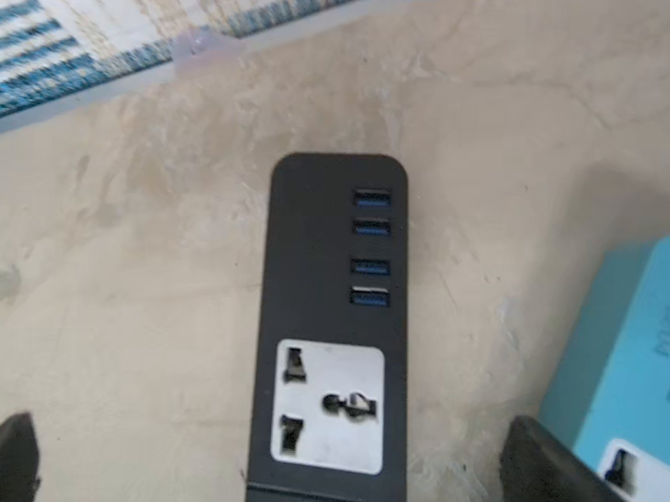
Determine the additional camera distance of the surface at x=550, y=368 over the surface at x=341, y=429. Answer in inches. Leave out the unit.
1.1
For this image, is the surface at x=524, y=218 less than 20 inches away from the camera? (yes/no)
Yes.
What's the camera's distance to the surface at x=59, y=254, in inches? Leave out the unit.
7.9
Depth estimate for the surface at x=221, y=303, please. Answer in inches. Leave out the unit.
7.7
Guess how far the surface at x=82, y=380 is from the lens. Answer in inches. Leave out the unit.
7.7
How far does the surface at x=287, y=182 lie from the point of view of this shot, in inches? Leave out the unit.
6.7
